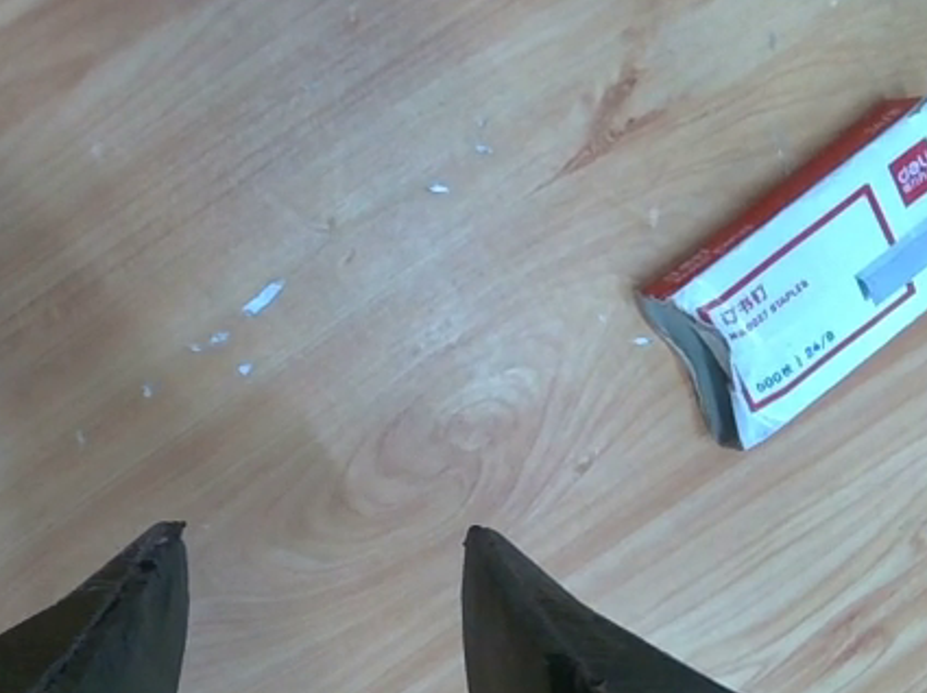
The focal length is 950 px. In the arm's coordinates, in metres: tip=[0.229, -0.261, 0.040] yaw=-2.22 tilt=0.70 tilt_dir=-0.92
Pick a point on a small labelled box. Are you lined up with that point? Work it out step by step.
Small labelled box: at (856, 245)
Where the gripper would land if lowered straight down: (282, 486)
Gap right in the image ≈ 0.113 m
Gap up in the image ≈ 0.048 m
Image right, in the arm's axes = (cos(yaw), sin(yaw)) = (cos(-2.22), sin(-2.22)) = (-0.605, -0.797)
Image up, in the arm's axes = (-sin(yaw), cos(yaw)) = (0.797, -0.605)
Move = gap right * image right + gap up * image up = 0.113 * (-0.605, -0.797) + 0.048 * (0.797, -0.605) = (-0.030, -0.119) m
Target = tip + move = (0.229, -0.261) + (-0.030, -0.119) = (0.199, -0.380) m
Distance to move = sqrt((-0.030)^2 + (-0.119)^2) = 0.123 m
Lined up (within 0.02 m)? 0.123 >= 0.02, so no
